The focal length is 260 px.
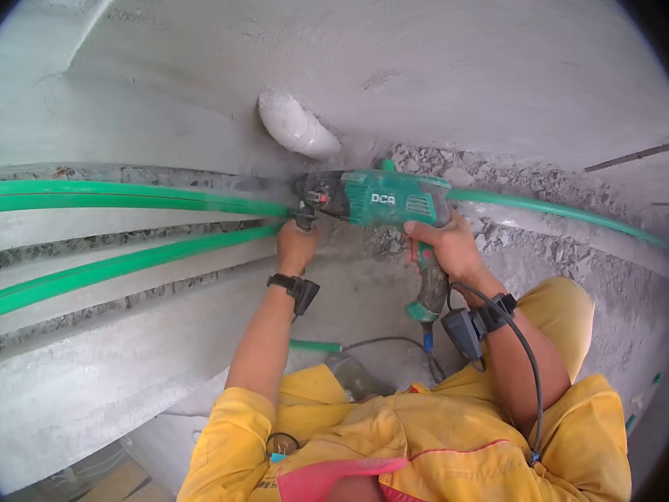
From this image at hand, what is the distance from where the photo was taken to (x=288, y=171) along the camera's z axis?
607mm

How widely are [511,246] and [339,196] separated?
1.549 feet

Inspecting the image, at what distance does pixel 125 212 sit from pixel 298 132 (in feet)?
1.004

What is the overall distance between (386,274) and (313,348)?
1.012 feet

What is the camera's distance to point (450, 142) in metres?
0.503

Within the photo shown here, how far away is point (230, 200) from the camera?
349 mm

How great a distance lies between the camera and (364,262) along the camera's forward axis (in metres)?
0.628

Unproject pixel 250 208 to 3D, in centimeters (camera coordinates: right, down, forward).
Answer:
(-13.6, -7.0, 39.7)

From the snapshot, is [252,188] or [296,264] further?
[252,188]

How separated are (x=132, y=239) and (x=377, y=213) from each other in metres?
0.389

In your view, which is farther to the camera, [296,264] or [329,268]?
[329,268]

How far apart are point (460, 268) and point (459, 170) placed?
0.343 meters

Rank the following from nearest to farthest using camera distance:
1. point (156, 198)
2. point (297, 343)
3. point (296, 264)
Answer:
point (156, 198)
point (296, 264)
point (297, 343)

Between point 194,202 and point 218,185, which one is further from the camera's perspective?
point 218,185

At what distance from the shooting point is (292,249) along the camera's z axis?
461mm

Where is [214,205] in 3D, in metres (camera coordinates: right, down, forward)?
(-0.165, -0.064, 0.324)

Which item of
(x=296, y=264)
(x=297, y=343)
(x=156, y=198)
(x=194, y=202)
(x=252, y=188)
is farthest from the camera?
(x=297, y=343)

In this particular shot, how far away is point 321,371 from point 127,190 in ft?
1.642

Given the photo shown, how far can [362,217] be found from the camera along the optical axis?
0.391 metres

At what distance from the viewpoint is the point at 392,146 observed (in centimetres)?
58.7

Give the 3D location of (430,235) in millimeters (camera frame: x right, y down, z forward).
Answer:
(119, -19, 304)

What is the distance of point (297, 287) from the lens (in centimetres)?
44.5

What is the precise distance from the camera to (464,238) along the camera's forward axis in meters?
0.290
